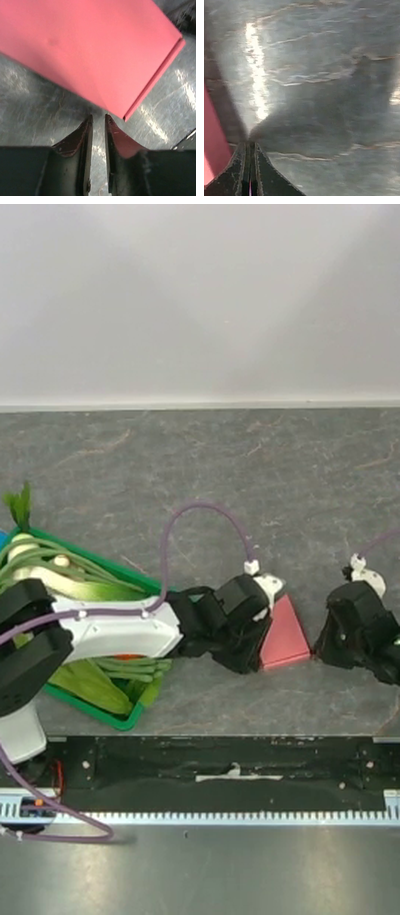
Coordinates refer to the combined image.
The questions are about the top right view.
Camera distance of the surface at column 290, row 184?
about 9.1 centimeters
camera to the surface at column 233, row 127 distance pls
about 14.8 centimeters
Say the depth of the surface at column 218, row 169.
about 13.4 centimeters
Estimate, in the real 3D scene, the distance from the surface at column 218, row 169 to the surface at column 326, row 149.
about 5.4 centimeters
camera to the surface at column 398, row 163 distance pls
about 13.6 centimeters
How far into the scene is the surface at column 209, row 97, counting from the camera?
about 14.4 centimeters
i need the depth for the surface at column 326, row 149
about 14.1 centimeters
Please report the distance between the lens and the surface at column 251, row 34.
about 13.2 centimeters
